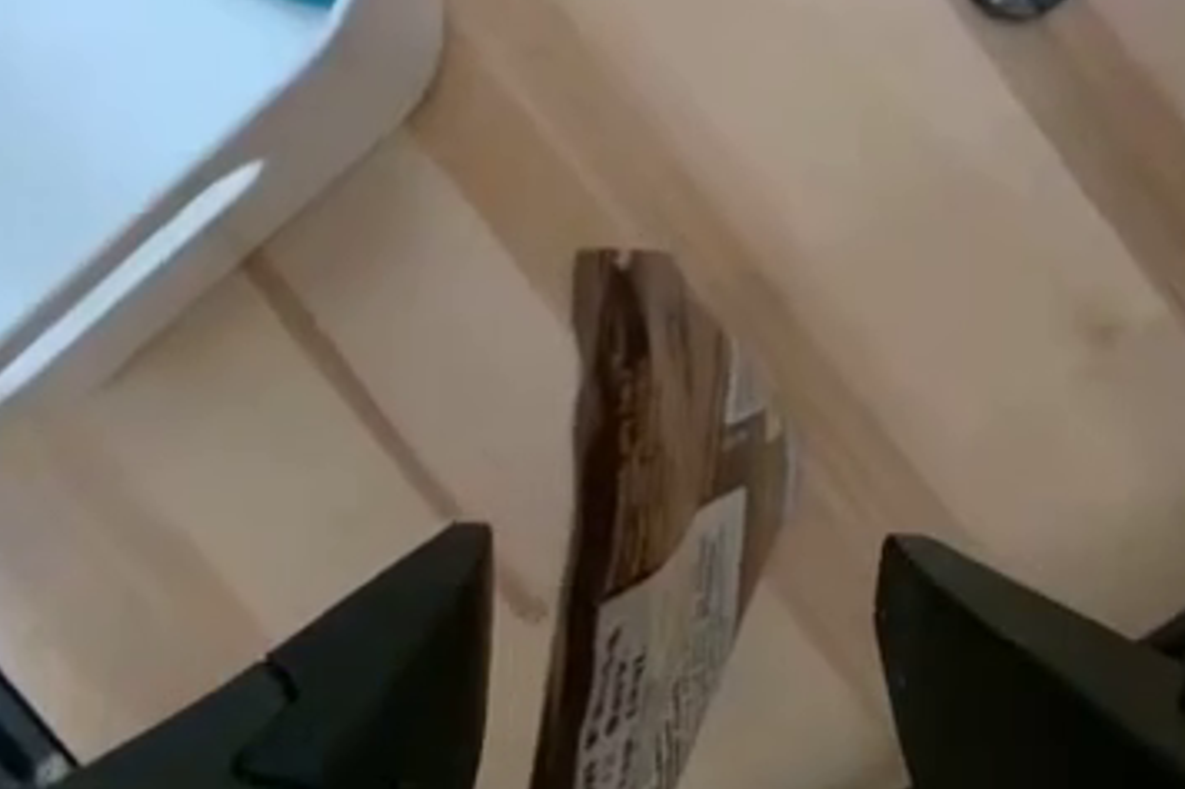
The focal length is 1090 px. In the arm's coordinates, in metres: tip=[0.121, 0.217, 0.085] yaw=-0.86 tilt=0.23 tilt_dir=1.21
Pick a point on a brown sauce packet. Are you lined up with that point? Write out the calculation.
Brown sauce packet: at (640, 617)
Spot straight below the gripper: (699, 518)
Error right in the picture ≈ -0.005 m
Error up in the picture ≈ -0.007 m
Picture right, in the arm's axes = (cos(yaw), sin(yaw)) = (cos(-0.86), sin(-0.86)) = (0.652, -0.758)
Picture up, in the arm's axes = (-sin(yaw), cos(yaw)) = (0.758, 0.652)
Move = error right × picture right + error up × picture up = -0.005 × (0.652, -0.758) + (-0.007) × (0.758, 0.652) = (-0.009, -0.001) m
Target = tip + move = (0.121, 0.217) + (-0.009, -0.001) = (0.112, 0.216) m
Distance to move = √((-0.009)² + (-0.001)²) = 0.009 m
Lined up (within 0.02 m)? 0.009 < 0.02, so yes
